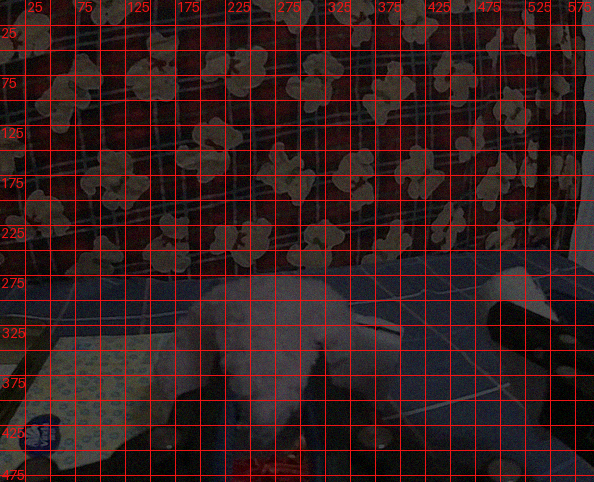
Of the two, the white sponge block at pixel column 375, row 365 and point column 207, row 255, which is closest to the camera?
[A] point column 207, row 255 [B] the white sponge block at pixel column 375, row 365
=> [B]
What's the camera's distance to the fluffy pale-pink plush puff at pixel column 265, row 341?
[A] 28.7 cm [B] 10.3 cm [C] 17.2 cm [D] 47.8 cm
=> [B]
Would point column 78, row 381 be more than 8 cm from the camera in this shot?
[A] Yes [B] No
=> [A]
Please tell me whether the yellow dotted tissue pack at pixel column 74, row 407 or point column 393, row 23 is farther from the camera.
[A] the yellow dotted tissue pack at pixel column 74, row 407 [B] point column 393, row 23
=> [B]
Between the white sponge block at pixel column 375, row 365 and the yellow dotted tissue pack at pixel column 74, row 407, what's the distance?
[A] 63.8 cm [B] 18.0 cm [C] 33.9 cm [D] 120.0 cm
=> [B]
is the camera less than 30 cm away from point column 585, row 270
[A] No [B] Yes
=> [A]
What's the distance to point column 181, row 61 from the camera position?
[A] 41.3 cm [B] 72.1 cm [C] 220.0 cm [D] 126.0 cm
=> [A]
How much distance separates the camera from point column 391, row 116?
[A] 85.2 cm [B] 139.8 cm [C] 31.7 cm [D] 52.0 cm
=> [D]
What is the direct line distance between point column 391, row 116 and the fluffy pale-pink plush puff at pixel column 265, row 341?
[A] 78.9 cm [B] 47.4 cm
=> [B]
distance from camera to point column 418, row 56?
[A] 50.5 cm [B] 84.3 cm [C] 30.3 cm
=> [A]
